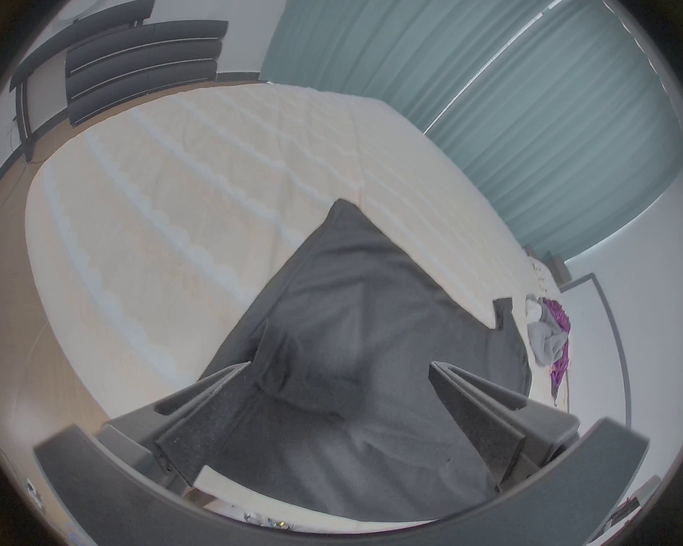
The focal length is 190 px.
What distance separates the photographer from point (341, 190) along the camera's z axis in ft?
0.85

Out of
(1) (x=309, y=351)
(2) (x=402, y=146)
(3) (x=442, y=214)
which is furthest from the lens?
(2) (x=402, y=146)

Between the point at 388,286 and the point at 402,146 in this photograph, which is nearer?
the point at 388,286

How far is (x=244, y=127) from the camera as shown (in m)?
0.23

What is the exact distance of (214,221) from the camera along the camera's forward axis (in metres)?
0.15

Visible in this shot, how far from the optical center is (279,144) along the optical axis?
247mm

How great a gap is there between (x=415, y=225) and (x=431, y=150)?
735 mm

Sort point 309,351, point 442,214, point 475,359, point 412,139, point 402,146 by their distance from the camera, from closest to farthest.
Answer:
point 309,351 < point 475,359 < point 442,214 < point 402,146 < point 412,139

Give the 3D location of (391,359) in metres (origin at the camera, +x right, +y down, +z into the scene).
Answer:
(0.049, 0.085, 0.176)

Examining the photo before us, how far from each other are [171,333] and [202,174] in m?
0.17

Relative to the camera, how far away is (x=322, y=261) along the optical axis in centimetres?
18.6

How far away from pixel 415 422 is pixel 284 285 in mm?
187

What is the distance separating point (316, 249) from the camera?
18.9cm

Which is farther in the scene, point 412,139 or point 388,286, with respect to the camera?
point 412,139

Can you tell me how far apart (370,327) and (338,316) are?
3.6 centimetres

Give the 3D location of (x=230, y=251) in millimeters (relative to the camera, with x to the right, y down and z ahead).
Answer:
(-95, -19, 149)

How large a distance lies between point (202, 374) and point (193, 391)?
65 millimetres

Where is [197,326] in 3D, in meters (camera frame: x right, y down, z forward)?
(-0.103, 0.038, 0.114)

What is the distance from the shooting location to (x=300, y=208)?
209 millimetres

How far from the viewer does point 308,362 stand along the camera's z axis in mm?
138

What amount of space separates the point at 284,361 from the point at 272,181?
7.65 inches

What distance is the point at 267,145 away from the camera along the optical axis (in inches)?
9.24

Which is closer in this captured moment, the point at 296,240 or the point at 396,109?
the point at 296,240
